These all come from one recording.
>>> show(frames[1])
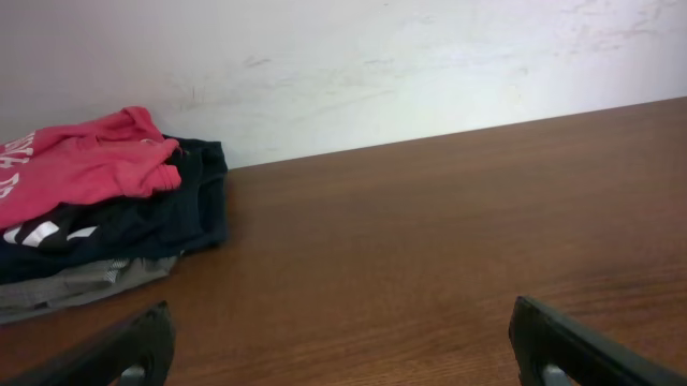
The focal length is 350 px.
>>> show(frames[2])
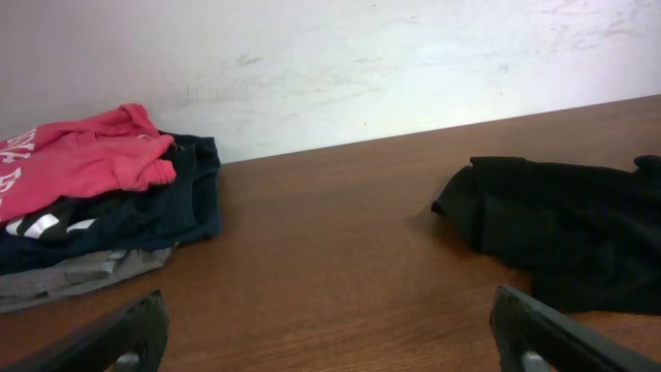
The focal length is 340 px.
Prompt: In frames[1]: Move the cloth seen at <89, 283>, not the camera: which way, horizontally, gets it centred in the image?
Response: Right

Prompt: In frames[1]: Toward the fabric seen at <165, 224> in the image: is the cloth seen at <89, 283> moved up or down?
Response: Up

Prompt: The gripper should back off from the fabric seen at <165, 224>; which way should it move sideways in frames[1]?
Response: Right

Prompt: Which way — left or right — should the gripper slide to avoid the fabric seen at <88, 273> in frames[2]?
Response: Right

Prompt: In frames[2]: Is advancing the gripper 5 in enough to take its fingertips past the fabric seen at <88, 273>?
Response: No

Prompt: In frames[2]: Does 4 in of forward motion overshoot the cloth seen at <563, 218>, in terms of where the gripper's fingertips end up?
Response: No

